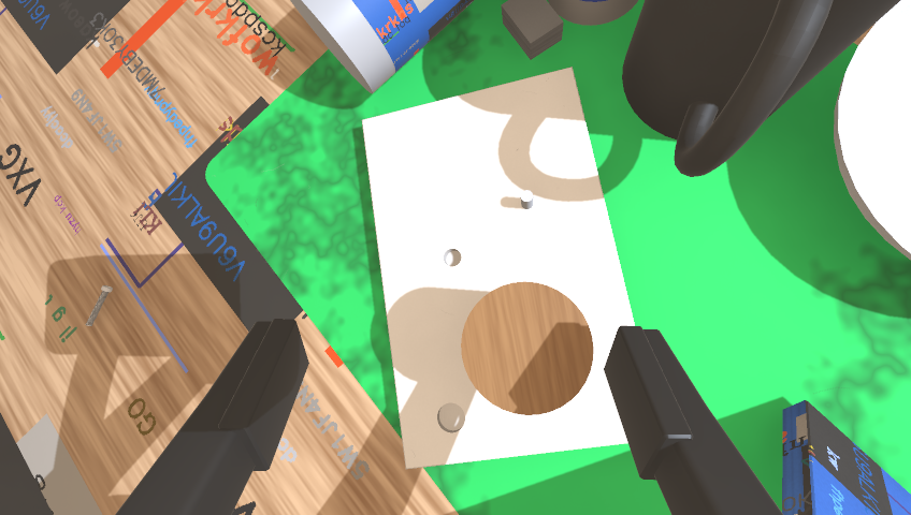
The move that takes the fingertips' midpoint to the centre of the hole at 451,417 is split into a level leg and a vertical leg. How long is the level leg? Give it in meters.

0.035 meters

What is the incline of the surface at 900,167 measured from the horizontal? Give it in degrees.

0 deg

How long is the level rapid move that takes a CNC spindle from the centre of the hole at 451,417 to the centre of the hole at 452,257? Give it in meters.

0.067 meters

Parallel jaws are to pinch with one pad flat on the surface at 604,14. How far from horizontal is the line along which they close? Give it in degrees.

0 deg

